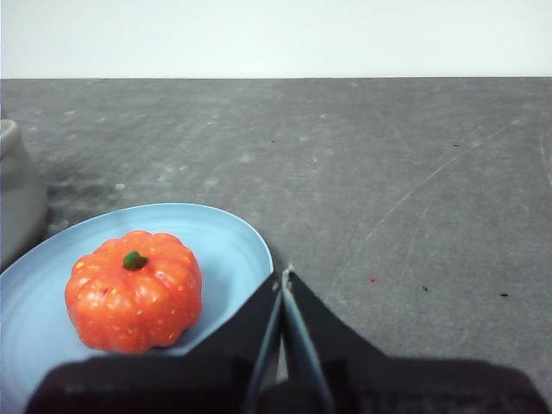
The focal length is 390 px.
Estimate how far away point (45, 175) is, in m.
0.464
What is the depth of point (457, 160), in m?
0.434
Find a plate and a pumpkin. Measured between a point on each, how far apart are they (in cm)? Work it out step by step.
Plate: pixel (228, 242), depth ≈ 32.5 cm
Pumpkin: pixel (134, 291), depth ≈ 22.0 cm
Offset across the image ≈ 4.2 cm
Depth offset = 32.5 - 22.0 = 10.5 cm
Distance = sqrt(offset across the image^2 + depth offset^2) = sqrt(4.2^2 + 10.5^2) = 11.3 cm
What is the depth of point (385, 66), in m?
0.707
